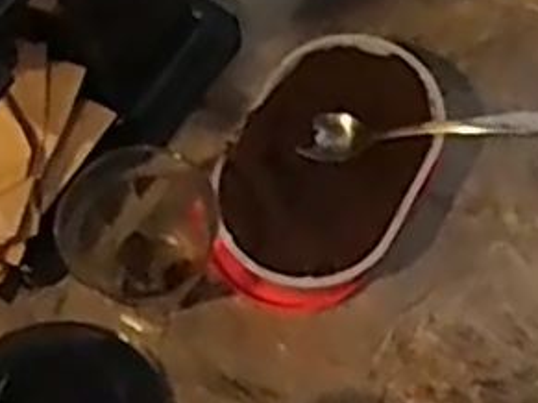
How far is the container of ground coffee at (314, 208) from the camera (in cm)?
61.7
